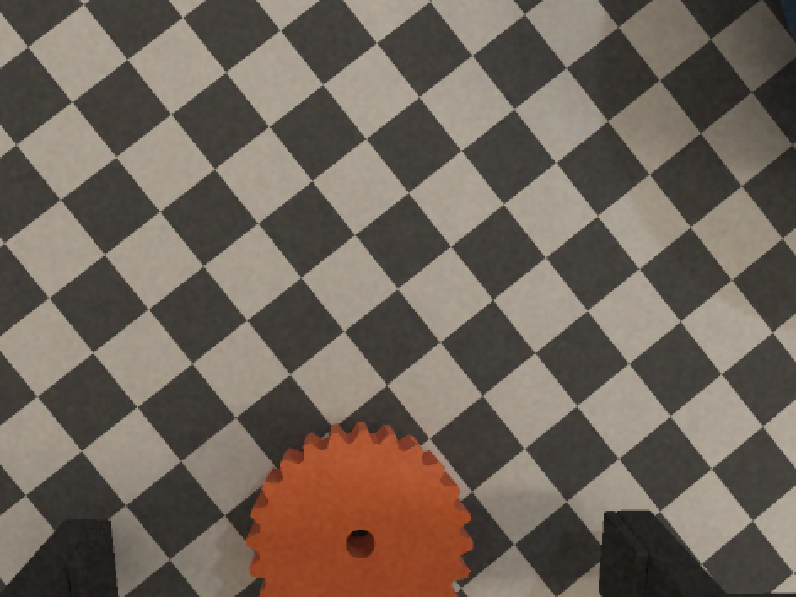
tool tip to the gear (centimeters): 0.8
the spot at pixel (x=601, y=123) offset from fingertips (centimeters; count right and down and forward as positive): [+5.5, -9.0, +2.8]
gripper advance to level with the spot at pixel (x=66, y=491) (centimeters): 0.7
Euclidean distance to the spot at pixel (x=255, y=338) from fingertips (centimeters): 5.2
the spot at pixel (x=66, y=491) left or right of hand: left
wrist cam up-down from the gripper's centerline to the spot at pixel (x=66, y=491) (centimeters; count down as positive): -1.2
